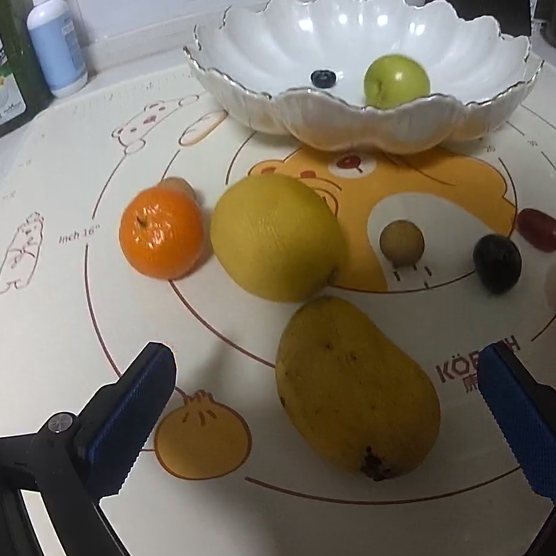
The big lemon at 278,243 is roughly 2 inches across.
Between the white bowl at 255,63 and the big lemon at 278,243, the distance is 10 inches.
